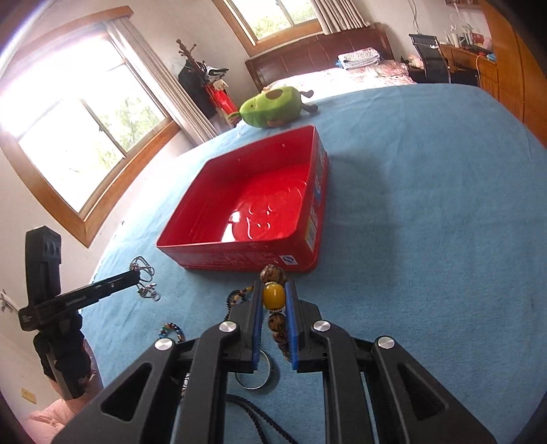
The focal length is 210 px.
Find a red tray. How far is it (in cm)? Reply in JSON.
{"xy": [253, 208], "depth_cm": 35.8}
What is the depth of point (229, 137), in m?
0.689
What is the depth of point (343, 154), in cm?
33.8
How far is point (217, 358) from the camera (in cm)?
5.6
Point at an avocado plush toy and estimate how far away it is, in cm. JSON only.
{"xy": [278, 107], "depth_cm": 48.5}
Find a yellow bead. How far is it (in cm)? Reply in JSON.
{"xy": [274, 293], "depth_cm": 10.6}
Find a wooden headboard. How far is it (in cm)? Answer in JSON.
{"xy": [303, 60], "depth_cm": 189.3}
